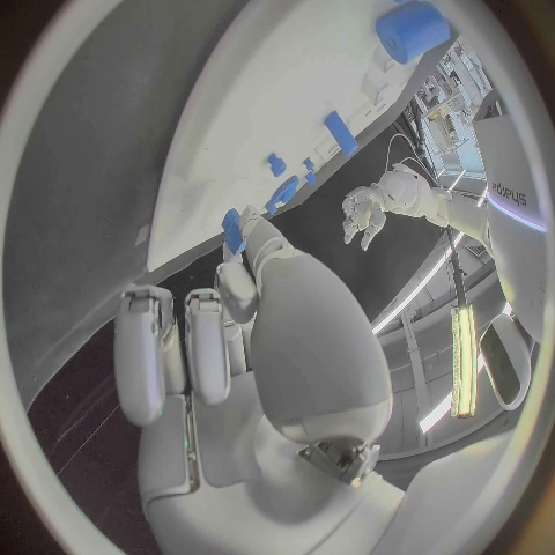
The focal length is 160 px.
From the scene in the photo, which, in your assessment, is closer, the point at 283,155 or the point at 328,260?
the point at 283,155

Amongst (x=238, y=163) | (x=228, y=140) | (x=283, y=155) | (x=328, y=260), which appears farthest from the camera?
(x=328, y=260)

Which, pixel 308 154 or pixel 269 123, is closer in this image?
pixel 269 123

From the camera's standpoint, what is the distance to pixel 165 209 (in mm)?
95

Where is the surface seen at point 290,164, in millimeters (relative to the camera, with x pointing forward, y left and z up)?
(203, -27, 131)

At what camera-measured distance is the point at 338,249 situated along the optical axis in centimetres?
116.8

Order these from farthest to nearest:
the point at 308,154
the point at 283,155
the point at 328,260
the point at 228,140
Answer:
1. the point at 328,260
2. the point at 308,154
3. the point at 283,155
4. the point at 228,140

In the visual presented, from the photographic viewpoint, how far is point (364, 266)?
3.883 feet

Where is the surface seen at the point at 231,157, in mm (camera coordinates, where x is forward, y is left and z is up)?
(85, 26, 60)

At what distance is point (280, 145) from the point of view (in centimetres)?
11.3

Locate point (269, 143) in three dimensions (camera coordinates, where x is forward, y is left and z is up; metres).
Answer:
(0.101, 0.002, 0.080)

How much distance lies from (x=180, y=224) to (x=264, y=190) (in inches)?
5.44

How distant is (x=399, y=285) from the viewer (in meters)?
1.17

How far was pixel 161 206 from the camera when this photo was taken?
0.290 ft

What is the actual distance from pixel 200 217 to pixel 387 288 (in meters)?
1.55

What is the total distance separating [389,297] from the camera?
1217 mm

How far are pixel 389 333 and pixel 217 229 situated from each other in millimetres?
3527

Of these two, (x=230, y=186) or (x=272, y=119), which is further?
(x=230, y=186)

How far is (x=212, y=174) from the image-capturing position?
8.5cm

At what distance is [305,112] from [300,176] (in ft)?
0.75

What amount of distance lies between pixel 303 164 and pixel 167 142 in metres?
0.24

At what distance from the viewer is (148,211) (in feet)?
0.28

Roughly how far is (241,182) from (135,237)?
4.28 inches
